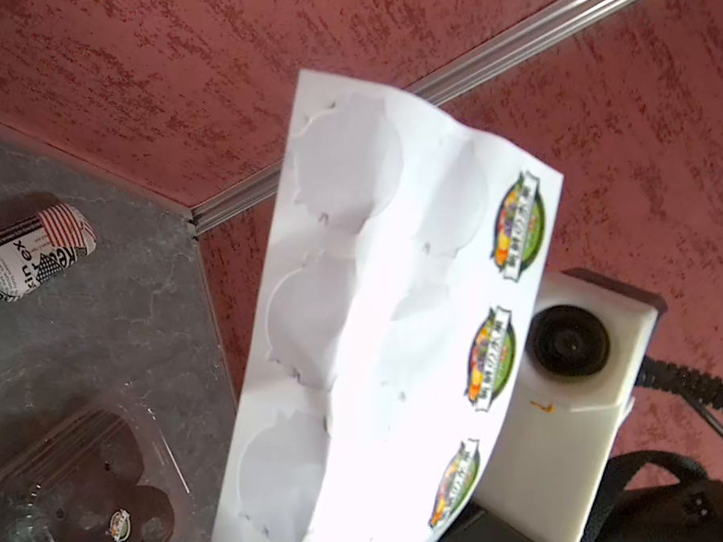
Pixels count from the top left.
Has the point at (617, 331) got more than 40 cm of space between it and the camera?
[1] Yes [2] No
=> [2] No
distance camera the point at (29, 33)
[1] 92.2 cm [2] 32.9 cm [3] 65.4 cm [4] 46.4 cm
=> [4] 46.4 cm
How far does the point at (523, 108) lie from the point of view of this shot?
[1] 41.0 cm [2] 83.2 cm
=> [2] 83.2 cm
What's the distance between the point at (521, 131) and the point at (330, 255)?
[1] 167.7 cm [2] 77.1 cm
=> [2] 77.1 cm
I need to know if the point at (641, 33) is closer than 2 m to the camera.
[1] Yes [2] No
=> [1] Yes
